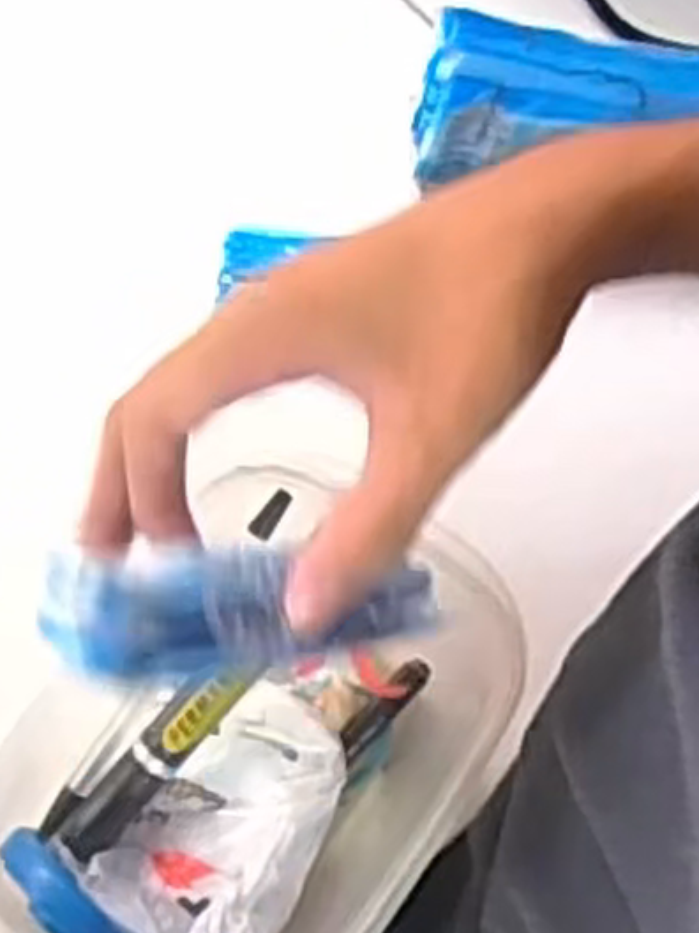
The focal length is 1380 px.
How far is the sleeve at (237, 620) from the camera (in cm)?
32.7
